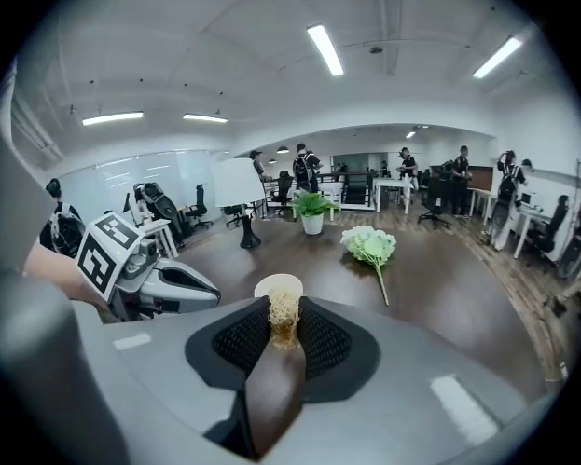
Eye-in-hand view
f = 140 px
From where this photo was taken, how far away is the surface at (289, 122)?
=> about 3.37 metres
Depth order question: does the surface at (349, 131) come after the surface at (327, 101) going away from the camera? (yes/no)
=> yes
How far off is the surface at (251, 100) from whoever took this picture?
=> about 3.02 metres
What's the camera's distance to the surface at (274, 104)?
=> about 3.19 metres
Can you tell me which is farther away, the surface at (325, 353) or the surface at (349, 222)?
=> the surface at (349, 222)
